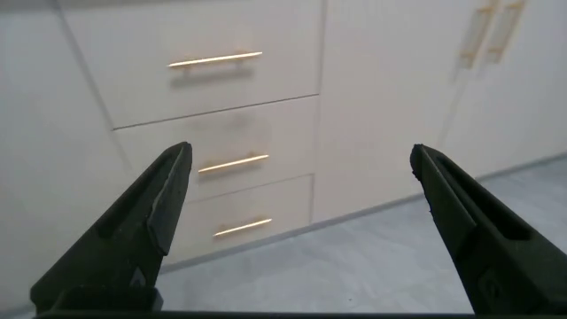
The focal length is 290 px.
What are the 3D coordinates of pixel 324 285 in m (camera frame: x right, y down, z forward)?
(0.121, 0.361, 0.824)

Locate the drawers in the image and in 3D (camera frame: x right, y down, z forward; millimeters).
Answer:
[217, 89], at (-121, -130, 545)

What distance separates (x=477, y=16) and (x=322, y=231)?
708mm

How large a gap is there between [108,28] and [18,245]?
524 millimetres

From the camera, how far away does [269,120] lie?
0.631 meters

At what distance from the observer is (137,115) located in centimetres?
52.1

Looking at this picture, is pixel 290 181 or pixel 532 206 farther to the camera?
pixel 532 206

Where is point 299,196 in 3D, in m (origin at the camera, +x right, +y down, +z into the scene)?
(0.049, 0.107, 0.837)

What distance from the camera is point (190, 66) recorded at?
493mm

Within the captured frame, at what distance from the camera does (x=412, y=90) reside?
72.2 centimetres

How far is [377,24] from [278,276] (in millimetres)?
697

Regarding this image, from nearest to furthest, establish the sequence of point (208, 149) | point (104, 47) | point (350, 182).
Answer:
point (104, 47)
point (208, 149)
point (350, 182)

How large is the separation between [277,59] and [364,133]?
1.092 ft

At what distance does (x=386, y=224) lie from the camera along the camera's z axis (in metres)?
0.977

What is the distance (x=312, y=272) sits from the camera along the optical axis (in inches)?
33.64

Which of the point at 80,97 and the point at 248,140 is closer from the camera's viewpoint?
the point at 80,97

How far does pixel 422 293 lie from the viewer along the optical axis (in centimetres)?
81.8

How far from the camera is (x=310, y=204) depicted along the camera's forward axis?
34.78 inches
